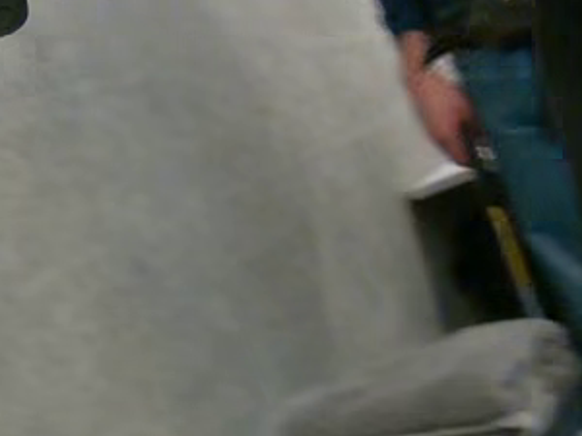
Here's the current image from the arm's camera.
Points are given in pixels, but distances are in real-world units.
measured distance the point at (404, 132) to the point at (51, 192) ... 4 feet.
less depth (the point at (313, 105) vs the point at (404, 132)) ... The point at (313, 105).
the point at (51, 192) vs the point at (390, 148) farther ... The point at (390, 148).
